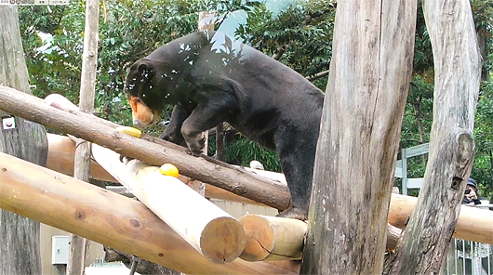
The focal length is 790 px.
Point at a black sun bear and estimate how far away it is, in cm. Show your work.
Pixel: (231, 100)
Edge pixels: (139, 59), (314, 143)
Span in pixels = √((314 - 139)² + (143 - 59)²) = 194 px
True span ≈ 107.0 cm
Depth = focal length × true span / span in pixels = 790 × 107.0 / 194 = 435.7 cm
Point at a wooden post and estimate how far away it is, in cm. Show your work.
Pixel: (178, 207)
Edge pixels: (94, 146), (241, 252)
Span in pixels = √((241 - 94)² + (252 - 146)²) = 181 px
True span ≈ 74.3 cm
Depth = focal length × true span / span in pixels = 790 × 74.3 / 181 = 324.3 cm
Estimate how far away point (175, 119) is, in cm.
456.4
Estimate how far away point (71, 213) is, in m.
3.410
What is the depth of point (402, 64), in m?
3.314
